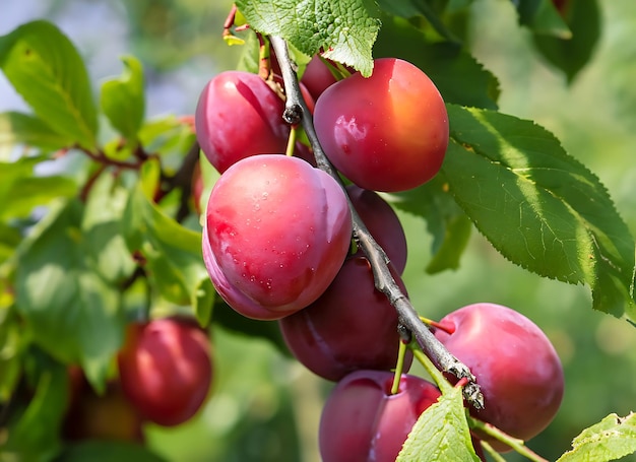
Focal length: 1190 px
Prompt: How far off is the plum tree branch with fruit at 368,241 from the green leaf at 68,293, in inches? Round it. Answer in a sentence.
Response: The actual distance between the green leaf at 68,293 and the plum tree branch with fruit at 368,241 is close to 9 in.

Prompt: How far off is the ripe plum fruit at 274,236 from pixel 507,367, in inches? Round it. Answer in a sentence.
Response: The actual distance between pixel 507,367 and the ripe plum fruit at 274,236 is close to 3 in.

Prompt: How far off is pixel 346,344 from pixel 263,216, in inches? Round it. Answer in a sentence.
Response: The actual distance between pixel 263,216 and pixel 346,344 is close to 2 in.

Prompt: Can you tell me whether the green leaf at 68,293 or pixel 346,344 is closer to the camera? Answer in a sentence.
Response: Comparing the green leaf at 68,293 with pixel 346,344, the nearer to the camera is pixel 346,344.

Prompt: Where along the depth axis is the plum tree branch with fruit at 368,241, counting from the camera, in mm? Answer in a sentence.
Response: The range from the camera to the plum tree branch with fruit at 368,241 is 349 mm.

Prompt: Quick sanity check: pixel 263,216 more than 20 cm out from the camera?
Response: Yes

